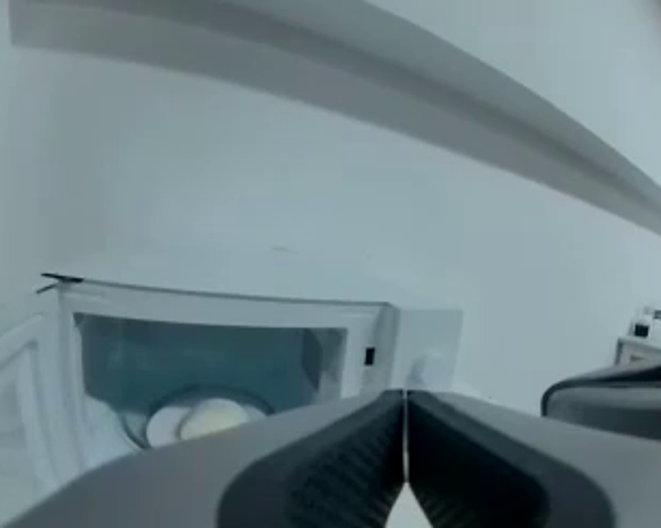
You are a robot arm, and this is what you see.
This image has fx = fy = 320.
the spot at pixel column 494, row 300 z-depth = 32.3 inches
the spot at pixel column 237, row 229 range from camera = 23.6 inches
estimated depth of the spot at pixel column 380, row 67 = 24.8 inches
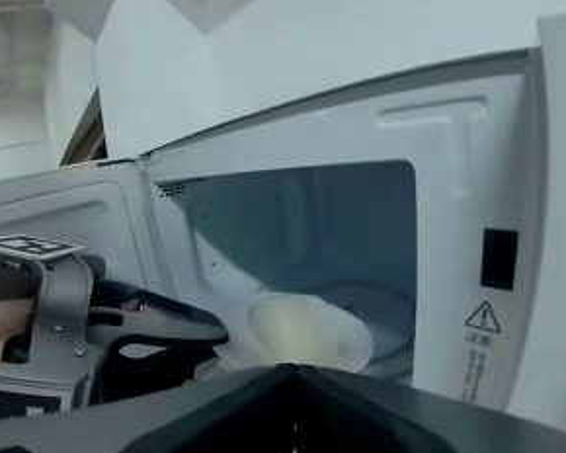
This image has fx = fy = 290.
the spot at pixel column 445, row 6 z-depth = 11.2 inches
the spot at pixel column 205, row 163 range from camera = 8.3 inches
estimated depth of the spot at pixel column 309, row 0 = 16.7 inches
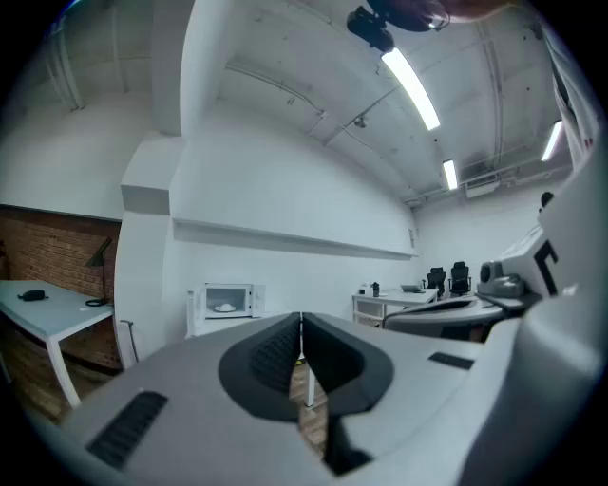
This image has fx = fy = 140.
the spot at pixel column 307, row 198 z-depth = 64.0 inches
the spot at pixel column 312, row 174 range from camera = 69.1 inches
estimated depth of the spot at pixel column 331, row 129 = 70.7 inches
